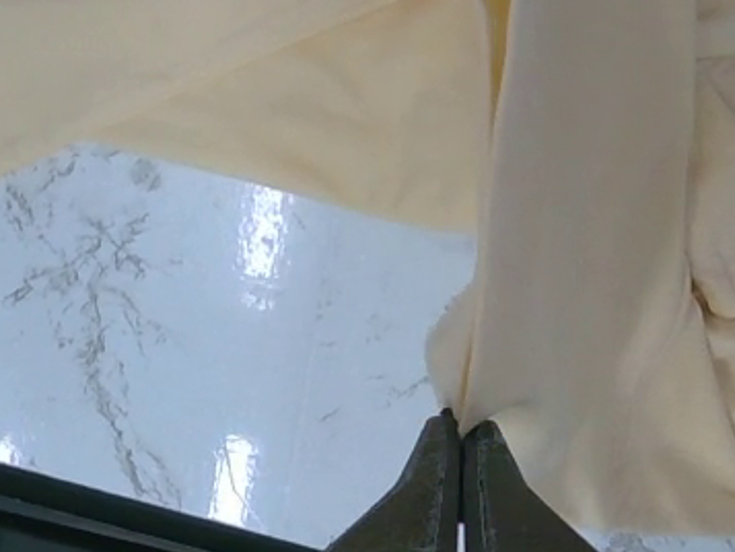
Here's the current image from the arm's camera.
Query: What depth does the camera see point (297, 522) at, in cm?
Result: Looks like 39.6 cm.
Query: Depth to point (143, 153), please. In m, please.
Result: Point (143, 153) sits about 0.340 m away.
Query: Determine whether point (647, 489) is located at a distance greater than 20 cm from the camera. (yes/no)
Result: Yes
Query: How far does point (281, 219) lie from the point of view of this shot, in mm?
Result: The camera is 338 mm from point (281, 219).
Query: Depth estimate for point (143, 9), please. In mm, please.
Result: Its depth is about 319 mm.
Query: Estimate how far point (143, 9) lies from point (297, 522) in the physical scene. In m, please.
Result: Around 0.238 m.
